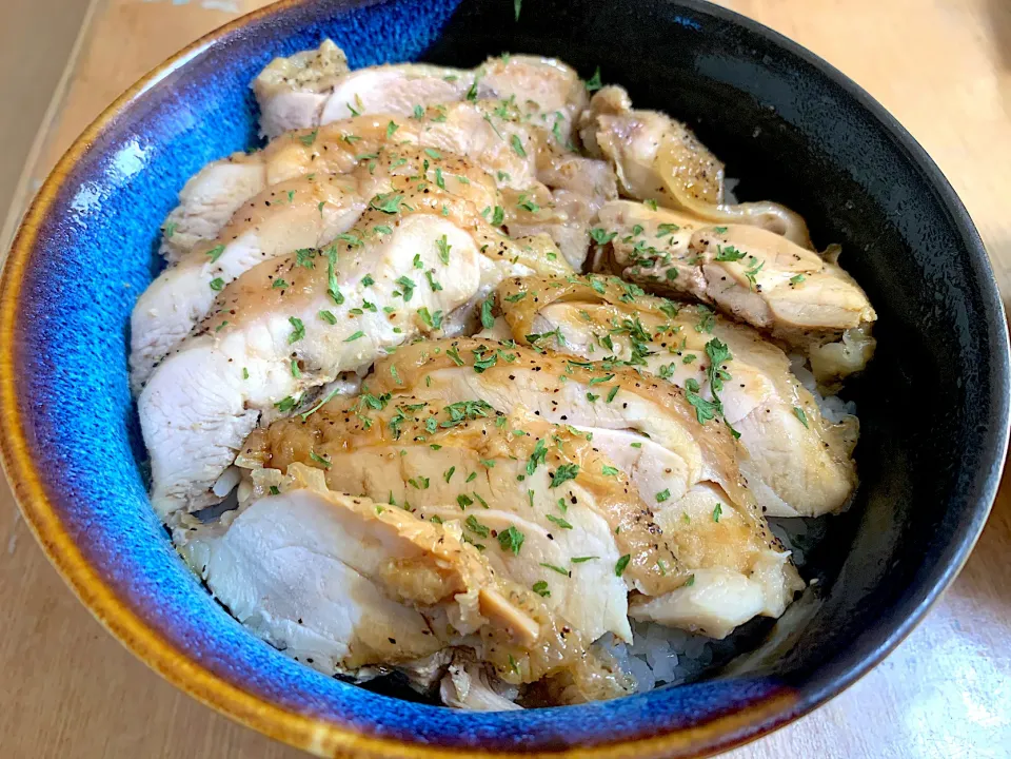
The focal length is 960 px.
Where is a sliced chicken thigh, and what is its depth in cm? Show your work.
Pixel: (606, 422)
Opposite edges: (419, 343), (801, 586)
Apparent size = sqrt((801 - 419)^2 + (586 - 343)^2) = 453 px
Actual size: about 7.8 cm
Depth = focal length * actual size / apparent size = 960 * 7.8 / 453 = 16.5 cm
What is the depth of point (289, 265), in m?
0.179
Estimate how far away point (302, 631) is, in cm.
15.6
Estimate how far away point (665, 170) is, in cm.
21.1
